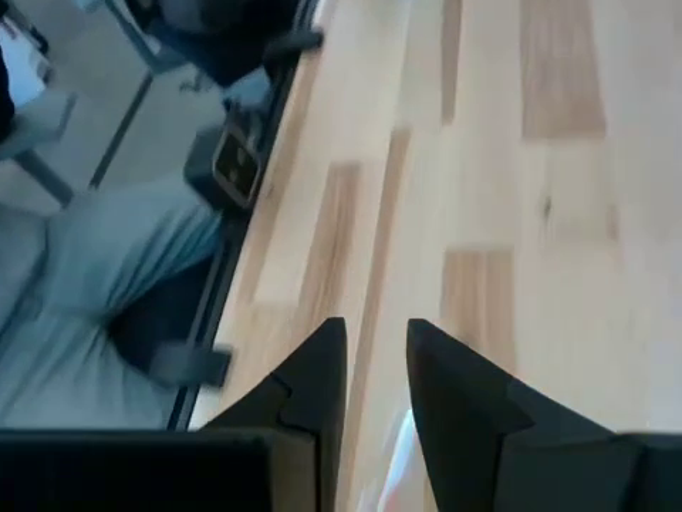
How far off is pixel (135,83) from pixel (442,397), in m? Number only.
2.63
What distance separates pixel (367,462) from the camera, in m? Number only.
0.23
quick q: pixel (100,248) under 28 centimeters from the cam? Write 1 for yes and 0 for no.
0
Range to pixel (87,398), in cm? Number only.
56
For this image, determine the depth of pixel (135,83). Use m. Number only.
2.32
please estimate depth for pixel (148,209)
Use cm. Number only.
66
